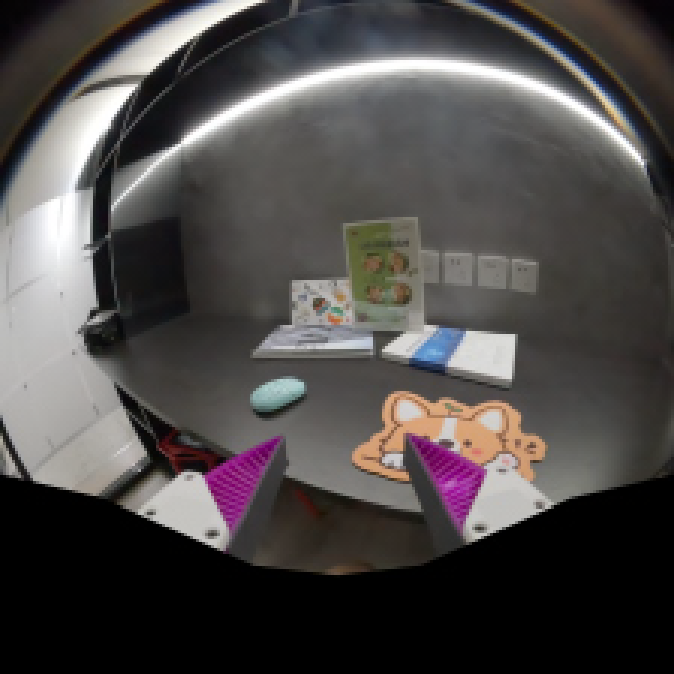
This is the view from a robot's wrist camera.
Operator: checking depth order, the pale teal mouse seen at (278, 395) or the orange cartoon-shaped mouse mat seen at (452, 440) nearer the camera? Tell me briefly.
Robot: The closer one is the orange cartoon-shaped mouse mat.
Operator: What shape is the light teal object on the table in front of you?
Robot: A rounded oval
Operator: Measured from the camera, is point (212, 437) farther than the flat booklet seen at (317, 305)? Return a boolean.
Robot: False
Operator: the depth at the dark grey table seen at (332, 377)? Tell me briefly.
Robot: Around 537mm.
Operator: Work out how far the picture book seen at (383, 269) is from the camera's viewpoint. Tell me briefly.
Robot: Close to 695mm.
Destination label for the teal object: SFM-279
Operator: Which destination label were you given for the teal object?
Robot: The destination label for the teal object is SFM-279.
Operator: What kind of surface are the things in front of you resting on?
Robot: A dark grey tabletop
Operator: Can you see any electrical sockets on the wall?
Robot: Yes, there is a row of white sockets on the wall.
